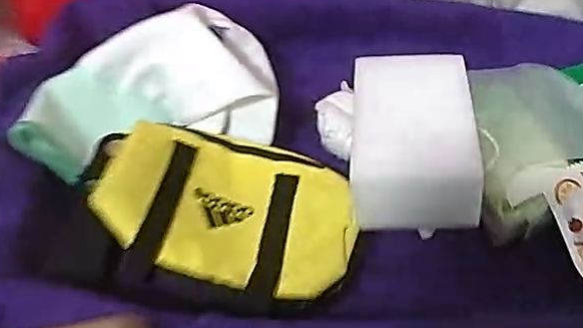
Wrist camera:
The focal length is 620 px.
Should the white foam block at column 413, row 142 go left or right if it is to be horizontally centred in this photo?

left

Identify the direction, left or right, in which the purple towel at column 413, row 323 must move to be horizontally centred in the picture.

left

Vertical direction only, in the image: which way is the purple towel at column 413, row 323 from the white foam block at column 413, row 142, up or down?

down

